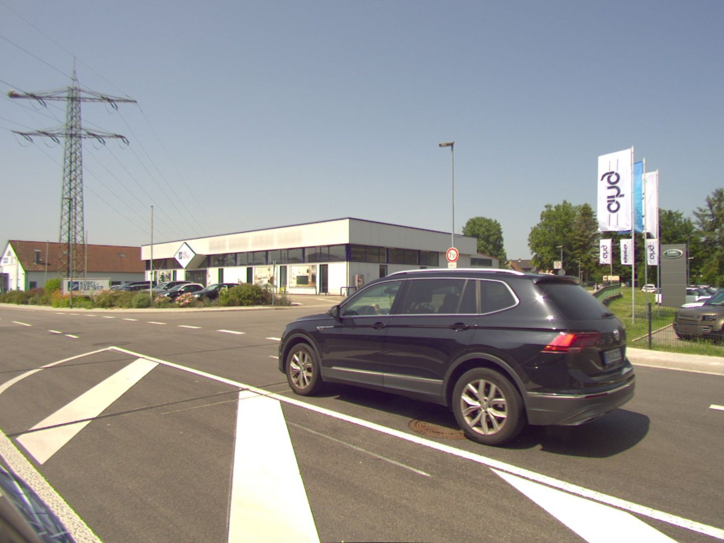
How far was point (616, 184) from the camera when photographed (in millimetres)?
20414

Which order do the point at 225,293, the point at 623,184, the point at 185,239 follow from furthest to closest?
the point at 185,239, the point at 225,293, the point at 623,184

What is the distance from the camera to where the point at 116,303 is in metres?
30.3

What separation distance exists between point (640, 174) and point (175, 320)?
2294 centimetres

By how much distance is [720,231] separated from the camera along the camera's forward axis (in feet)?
238

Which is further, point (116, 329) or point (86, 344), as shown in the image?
point (116, 329)

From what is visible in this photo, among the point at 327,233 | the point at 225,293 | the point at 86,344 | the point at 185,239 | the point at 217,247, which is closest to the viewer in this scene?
the point at 86,344

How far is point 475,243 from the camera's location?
176 ft

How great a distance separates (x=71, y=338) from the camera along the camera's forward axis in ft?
39.7

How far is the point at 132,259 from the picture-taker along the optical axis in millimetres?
79721

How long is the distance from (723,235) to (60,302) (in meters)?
89.4

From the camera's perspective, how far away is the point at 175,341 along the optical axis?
11.6 meters

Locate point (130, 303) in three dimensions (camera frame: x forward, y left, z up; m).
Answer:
(30.19, 15.11, -2.01)

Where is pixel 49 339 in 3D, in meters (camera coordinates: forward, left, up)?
(11.83, 7.95, -1.68)

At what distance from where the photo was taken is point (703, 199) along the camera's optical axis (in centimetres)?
7557

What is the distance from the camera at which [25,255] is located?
69.0m

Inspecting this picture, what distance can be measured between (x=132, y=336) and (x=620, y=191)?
2039cm

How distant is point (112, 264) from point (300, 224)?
47.9 metres

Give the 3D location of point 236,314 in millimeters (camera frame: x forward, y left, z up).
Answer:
(23265, 6360, -2113)

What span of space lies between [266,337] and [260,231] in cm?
3585

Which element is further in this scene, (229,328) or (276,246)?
(276,246)

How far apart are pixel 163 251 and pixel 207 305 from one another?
38.7 meters

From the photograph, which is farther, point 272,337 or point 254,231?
point 254,231
